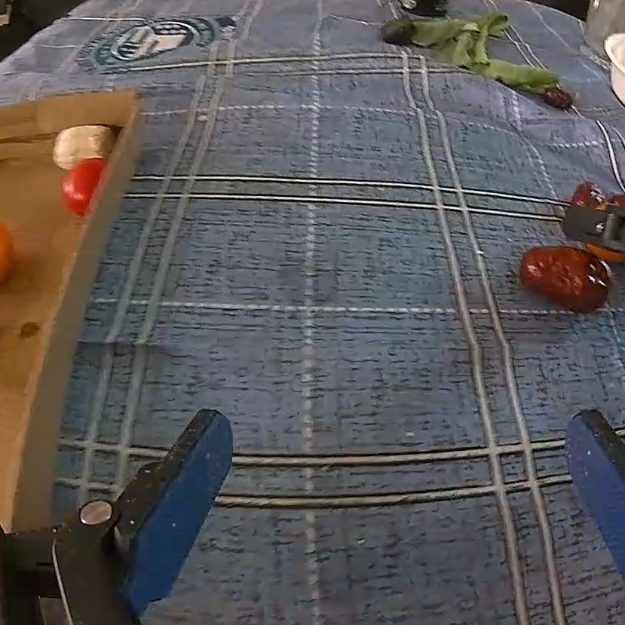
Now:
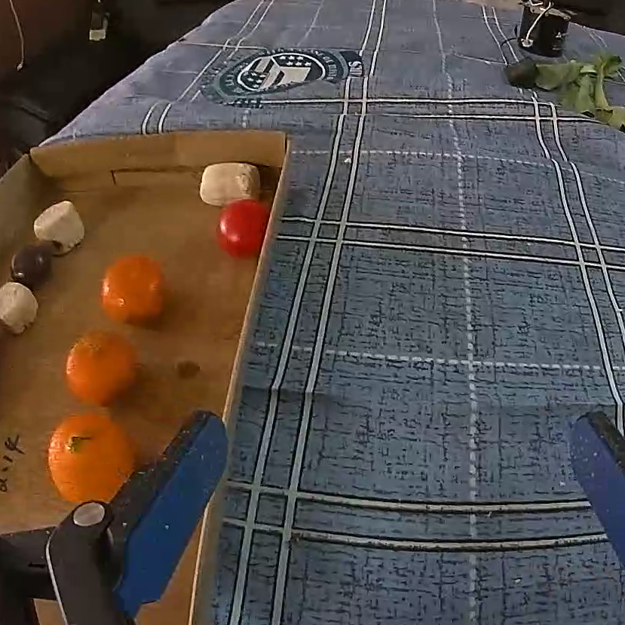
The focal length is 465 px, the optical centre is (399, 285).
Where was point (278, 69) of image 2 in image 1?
[153, 38]
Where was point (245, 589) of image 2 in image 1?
hidden
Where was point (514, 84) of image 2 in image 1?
[388, 41]
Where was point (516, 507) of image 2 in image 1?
[357, 460]
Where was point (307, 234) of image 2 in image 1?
[155, 191]
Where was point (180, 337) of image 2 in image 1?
[26, 297]
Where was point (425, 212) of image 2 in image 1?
[276, 162]
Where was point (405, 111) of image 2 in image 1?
[270, 69]
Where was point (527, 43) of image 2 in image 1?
[409, 4]
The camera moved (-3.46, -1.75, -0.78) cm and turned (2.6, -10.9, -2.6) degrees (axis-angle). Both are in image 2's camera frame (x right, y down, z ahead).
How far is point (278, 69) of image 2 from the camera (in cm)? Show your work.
Same point in image 1: (153, 38)
Lens distortion: too large to triangulate
Depth by eye ~ 40.6 cm
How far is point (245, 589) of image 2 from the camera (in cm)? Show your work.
Same point in image 1: hidden, so can't triangulate
Depth by eye ~ 13.5 cm
